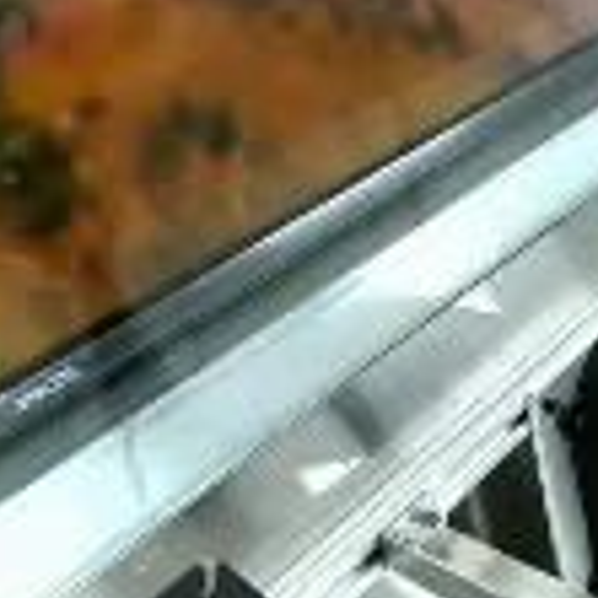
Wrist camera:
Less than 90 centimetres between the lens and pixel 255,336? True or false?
true
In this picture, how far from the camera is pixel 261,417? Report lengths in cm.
50 centimetres
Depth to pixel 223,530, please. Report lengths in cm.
48 centimetres
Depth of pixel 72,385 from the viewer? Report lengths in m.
0.43 metres
